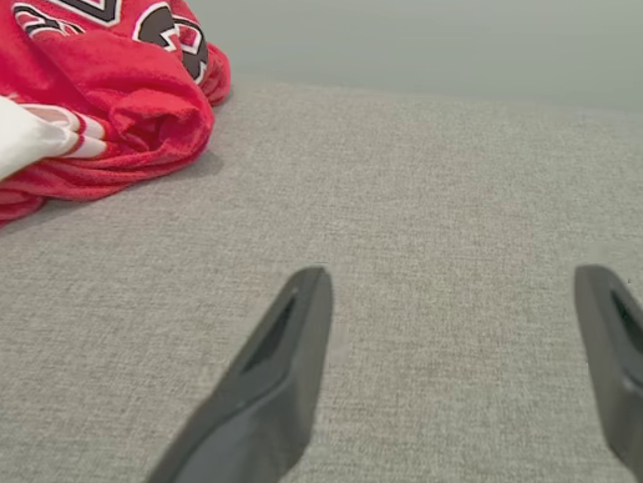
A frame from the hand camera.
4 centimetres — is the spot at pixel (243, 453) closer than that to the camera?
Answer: No
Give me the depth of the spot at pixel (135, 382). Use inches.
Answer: ~8.5 inches
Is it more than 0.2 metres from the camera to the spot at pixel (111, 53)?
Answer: Yes
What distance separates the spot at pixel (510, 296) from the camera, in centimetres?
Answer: ~22.9 centimetres
